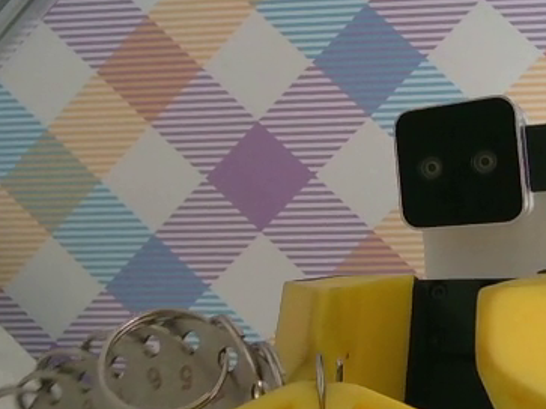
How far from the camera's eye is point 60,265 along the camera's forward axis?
2.335 feet

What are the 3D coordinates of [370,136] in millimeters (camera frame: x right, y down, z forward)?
(109, -76, 646)

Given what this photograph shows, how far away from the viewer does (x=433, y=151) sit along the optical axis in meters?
0.20

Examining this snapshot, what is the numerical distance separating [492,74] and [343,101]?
164 millimetres

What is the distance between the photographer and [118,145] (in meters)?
0.69

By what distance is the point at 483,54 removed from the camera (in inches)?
24.37

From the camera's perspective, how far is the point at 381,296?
0.15m

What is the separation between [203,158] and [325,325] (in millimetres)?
571

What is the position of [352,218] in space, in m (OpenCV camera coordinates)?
(0.089, 0.016, 0.655)

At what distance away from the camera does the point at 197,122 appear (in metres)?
0.68

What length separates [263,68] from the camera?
661 mm

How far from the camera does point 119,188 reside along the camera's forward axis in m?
0.70

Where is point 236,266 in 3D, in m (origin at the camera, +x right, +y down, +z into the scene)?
(-0.040, 0.071, 0.679)

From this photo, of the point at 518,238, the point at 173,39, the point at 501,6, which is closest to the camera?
the point at 518,238

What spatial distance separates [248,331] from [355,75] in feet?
1.02

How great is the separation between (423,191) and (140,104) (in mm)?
538

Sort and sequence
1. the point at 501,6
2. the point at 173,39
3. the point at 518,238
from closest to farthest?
the point at 518,238
the point at 501,6
the point at 173,39

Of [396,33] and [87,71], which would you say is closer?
[396,33]

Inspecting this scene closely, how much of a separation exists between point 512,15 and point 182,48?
0.36 meters

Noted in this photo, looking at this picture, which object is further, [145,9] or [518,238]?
[145,9]

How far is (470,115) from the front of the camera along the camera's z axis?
0.630 feet

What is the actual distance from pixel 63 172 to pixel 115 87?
4.54 inches

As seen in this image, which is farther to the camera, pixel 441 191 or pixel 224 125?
pixel 224 125
